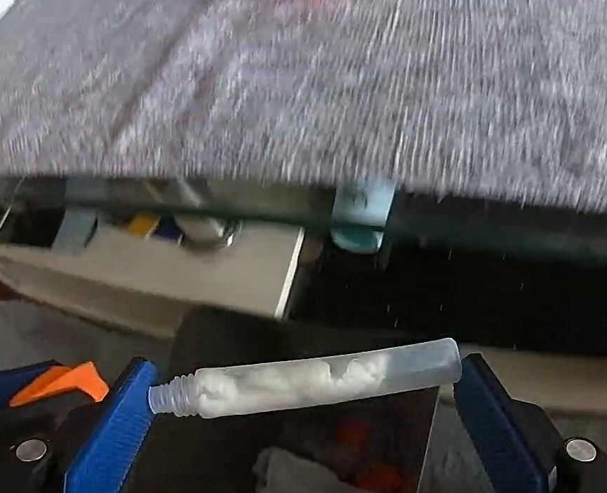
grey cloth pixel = x=445, y=68
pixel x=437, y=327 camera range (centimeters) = 28.4
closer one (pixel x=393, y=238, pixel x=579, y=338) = pixel x=393, y=238
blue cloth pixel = no blue cloth in view
